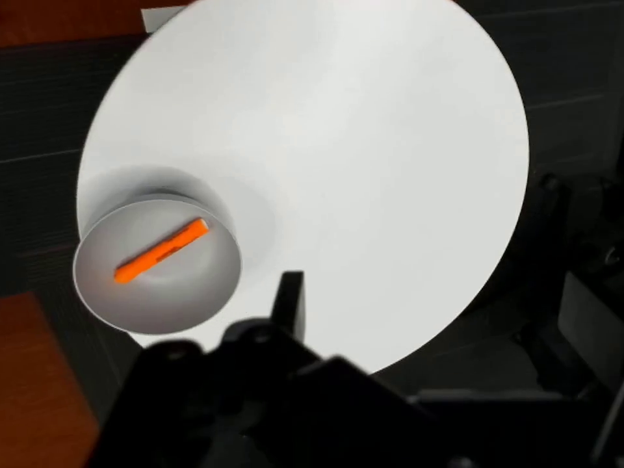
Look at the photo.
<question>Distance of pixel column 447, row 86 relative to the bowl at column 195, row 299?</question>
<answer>Close to 16.0 inches.</answer>
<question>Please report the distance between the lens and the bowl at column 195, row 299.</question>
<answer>I'd say 23.2 inches.</answer>
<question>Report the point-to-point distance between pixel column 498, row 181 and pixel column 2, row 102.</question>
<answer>Looks like 43.3 inches.</answer>
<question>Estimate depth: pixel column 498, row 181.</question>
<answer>It's 26.7 inches away.</answer>
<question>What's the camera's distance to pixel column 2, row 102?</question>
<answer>About 44.8 inches.</answer>
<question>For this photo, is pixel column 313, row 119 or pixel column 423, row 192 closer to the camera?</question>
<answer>Pixel column 313, row 119 is nearer.</answer>
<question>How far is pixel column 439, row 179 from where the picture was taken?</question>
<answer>It's 25.6 inches away.</answer>
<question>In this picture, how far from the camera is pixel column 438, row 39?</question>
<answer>Around 21.9 inches.</answer>
